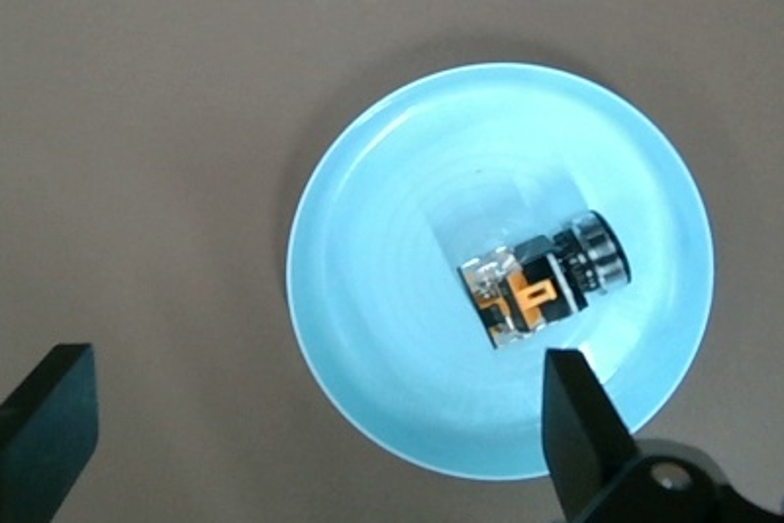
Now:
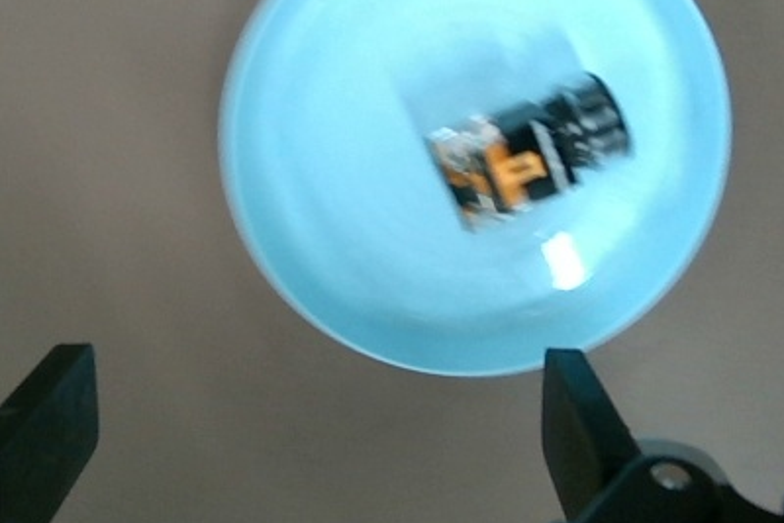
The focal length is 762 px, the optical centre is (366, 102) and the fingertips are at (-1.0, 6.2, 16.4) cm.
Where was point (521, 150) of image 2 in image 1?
[539, 278]
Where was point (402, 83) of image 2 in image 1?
[435, 220]
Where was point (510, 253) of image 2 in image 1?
[531, 367]
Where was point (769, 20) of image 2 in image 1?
[742, 164]
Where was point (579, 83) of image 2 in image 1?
[584, 219]
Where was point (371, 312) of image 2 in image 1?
[410, 422]
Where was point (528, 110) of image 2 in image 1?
[543, 243]
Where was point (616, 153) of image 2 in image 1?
[618, 279]
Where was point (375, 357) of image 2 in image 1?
[412, 461]
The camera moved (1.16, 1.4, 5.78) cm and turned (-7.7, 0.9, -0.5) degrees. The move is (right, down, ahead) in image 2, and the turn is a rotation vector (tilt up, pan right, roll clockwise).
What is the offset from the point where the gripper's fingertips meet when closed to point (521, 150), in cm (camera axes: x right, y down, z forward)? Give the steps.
Match in image 1: (539, 278)
Lens distortion: small
Without the rotation = (539, 278) rotated by (7.7, -0.9, 0.5) degrees = (522, 174)
Shift in y = 174 - 150 = 24 px
Pixels from centre = 174 - 102 = 72 px
Depth = (focal length × move down - pixels from centre × move ahead) / shift = (762 × 1.4 - 72 × 5.78) / 24 = (1066.8 - 416.16) / 24 = 650.64 / 24 = 27.1 cm
Right of the camera = (x - centre x) × depth / focal length = (521 - 366) × 27.1 / 762 = 5.5 cm
Down from the camera = (y - centre y) × depth / focal length = (150 - 102) × 27.1 / 762 = 1.7 cm
Offset = (right, down, depth) - fingertips = (5.5, 1.7, 27.1) - (-1.0, 6.2, 16.4) = (6.5, -4.5, 10.7) cm
If I closed now, would that point be between the fingertips? no
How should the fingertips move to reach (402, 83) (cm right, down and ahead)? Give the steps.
Match in image 1: (435, 220)
Lens distortion: small
Without the rotation = (435, 220) rotated by (7.7, -0.9, 0.5) degrees = (422, 117)
Shift in y = 117 - 83 = 34 px
Pixels from centre = 117 - 102 = 15 px
Depth = (focal length × move down - pixels from centre × move ahead) / shift = (762 × 1.4 - 15 × 5.78) / 34 = (1066.8 - 86.7) / 34 = 980.1 / 34 = 28.8 cm
Right of the camera = (x - centre x) × depth / focal length = (402 - 366) × 28.8 / 762 = 1.4 cm
Down from the camera = (y - centre y) × depth / focal length = (83 - 102) × 28.8 / 762 = -0.7 cm
Offset = (right, down, depth) - fingertips = (1.4, -0.7, 28.8) - (-1.0, 6.2, 16.4) = (2.4, -6.9, 12.4) cm
If I closed now, would that point be between the fingertips? no
